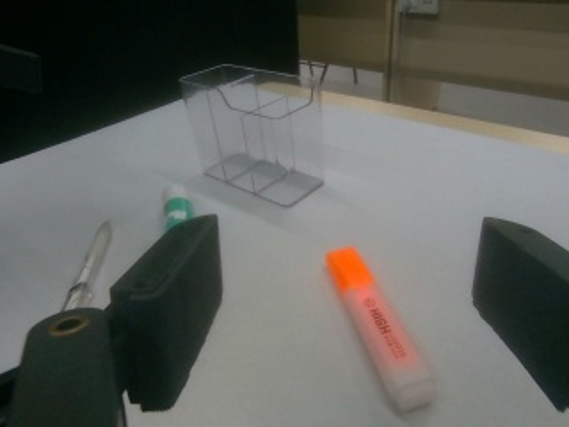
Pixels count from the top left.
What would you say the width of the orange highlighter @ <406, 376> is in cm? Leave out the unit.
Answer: 2.4
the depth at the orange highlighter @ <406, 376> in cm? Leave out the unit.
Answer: 19.7
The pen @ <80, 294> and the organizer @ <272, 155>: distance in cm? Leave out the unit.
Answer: 18.2
